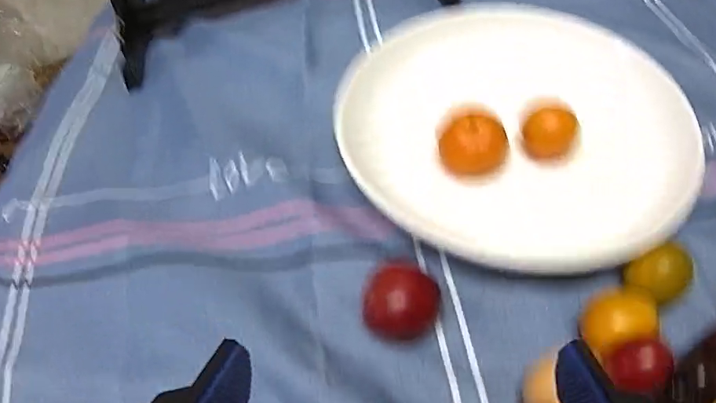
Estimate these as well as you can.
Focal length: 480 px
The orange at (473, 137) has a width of 44 mm.
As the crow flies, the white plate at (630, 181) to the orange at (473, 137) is 114 mm.
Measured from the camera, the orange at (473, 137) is 289 mm away.
